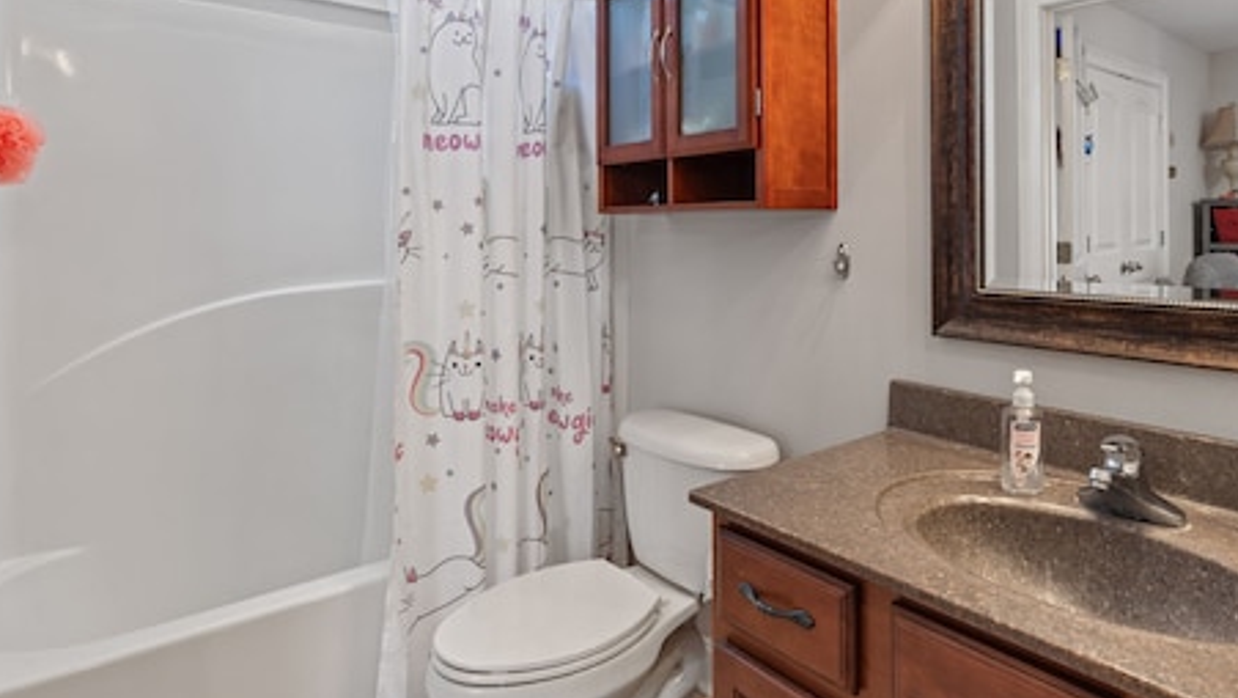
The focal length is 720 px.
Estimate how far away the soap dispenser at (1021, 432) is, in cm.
111.7
